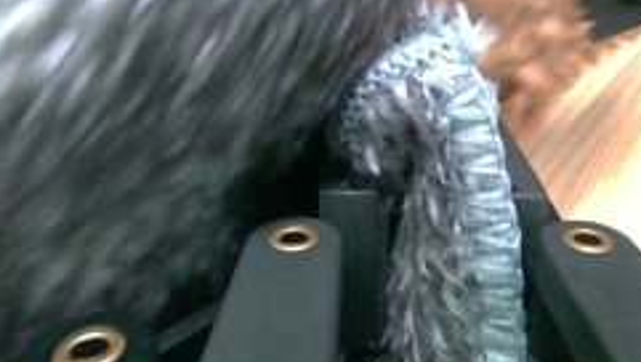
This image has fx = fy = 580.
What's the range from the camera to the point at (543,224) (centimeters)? 8.2 cm.
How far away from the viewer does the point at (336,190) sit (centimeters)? 9.1 cm.
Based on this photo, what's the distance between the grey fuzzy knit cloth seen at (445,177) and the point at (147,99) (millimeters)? 43 mm.
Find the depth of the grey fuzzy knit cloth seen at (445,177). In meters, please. 0.083 m.
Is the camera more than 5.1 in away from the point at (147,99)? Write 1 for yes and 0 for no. 0
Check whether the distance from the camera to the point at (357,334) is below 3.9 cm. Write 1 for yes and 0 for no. 0
